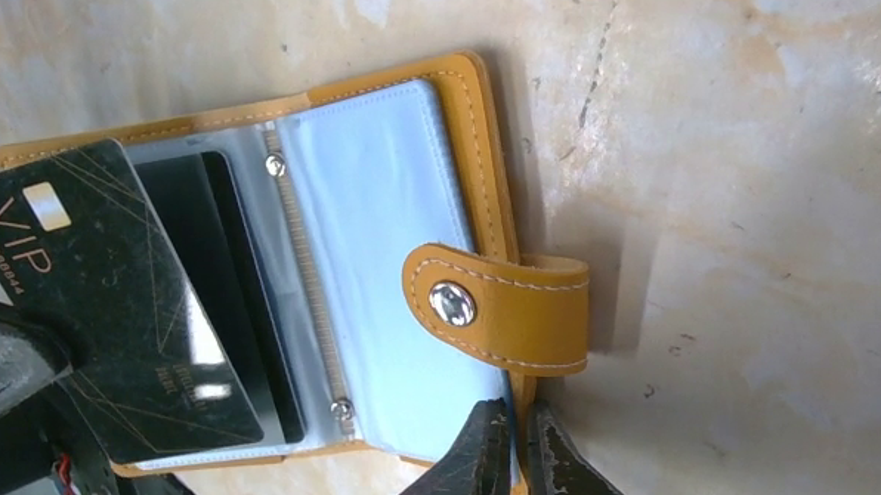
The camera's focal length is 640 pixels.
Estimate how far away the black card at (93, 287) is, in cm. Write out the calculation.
True span ≈ 8.5 cm
Opposite edges: (31, 165), (179, 454)
Span in pixels = √((179 - 31)² + (454 - 165)²) = 325 px
Depth = focal length × true span / span in pixels = 640 × 8.5 / 325 = 16.7 cm
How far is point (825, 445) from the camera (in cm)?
11.3
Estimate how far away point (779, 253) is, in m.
0.106
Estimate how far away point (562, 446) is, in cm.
11.1
